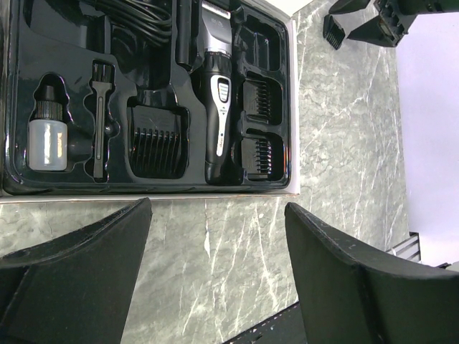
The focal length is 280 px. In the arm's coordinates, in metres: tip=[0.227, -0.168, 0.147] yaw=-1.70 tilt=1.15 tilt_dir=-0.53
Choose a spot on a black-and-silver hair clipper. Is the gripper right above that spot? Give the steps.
Black-and-silver hair clipper: at (216, 78)
Going straight down, the gripper lands at: (124, 206)
Error right in the picture ≈ 0.060 m
Error up in the picture ≈ 0.120 m
Picture right, in the arm's axes = (cos(yaw), sin(yaw)) = (cos(-1.70), sin(-1.70)) = (-0.129, -0.992)
Picture up, in the arm's axes = (-sin(yaw), cos(yaw)) = (0.992, -0.129)
Move = error right × picture right + error up × picture up = 0.060 × (-0.129, -0.992) + 0.120 × (0.992, -0.129) = (0.111, -0.075) m
New position = tip + move = (0.227, -0.168) + (0.111, -0.075) = (0.338, -0.243) m
Distance to move = √(0.111² + (-0.075)²) = 0.134 m
Lined up (within 0.02 m)? 0.134 ≥ 0.02, so no
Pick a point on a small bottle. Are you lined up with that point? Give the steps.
Small bottle: at (46, 127)
Going straight down, the gripper lands at: (124, 206)
Error right in the picture ≈ -0.071 m
Error up in the picture ≈ 0.048 m
Picture right, in the arm's axes = (cos(yaw), sin(yaw)) = (cos(-1.70), sin(-1.70)) = (-0.129, -0.992)
Picture up, in the arm's axes = (-sin(yaw), cos(yaw)) = (0.992, -0.129)
Move = error right × picture right + error up × picture up = -0.071 × (-0.129, -0.992) + 0.048 × (0.992, -0.129) = (0.057, 0.064) m
New position = tip + move = (0.227, -0.168) + (0.057, 0.064) = (0.284, -0.104) m
Distance to move = √(0.057² + 0.064²) = 0.086 m
Lined up (within 0.02 m)? 0.086 ≥ 0.02, so no
